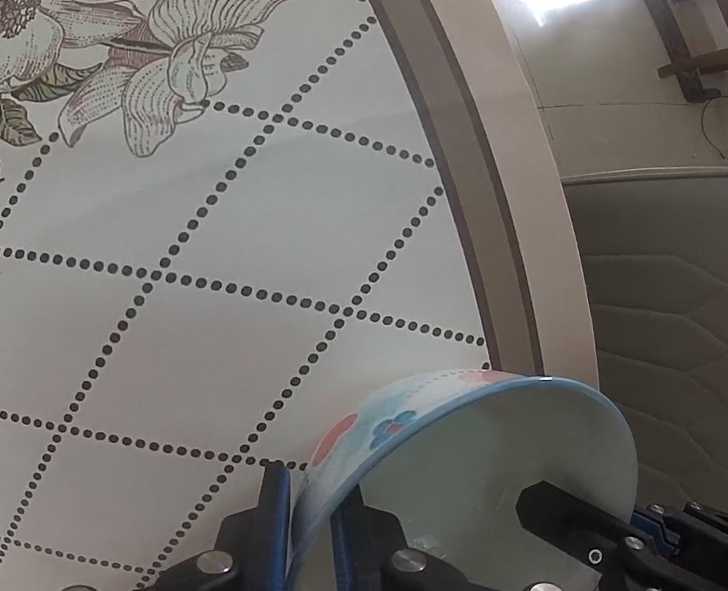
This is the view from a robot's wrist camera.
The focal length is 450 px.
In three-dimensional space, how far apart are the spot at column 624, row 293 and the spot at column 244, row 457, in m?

0.354 m

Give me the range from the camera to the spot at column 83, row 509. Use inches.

5.0 in

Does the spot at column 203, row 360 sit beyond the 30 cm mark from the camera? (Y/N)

N

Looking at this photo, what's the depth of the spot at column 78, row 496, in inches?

4.9 in

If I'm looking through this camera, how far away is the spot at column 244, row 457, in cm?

14.4 cm

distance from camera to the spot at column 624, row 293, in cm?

35.6 cm

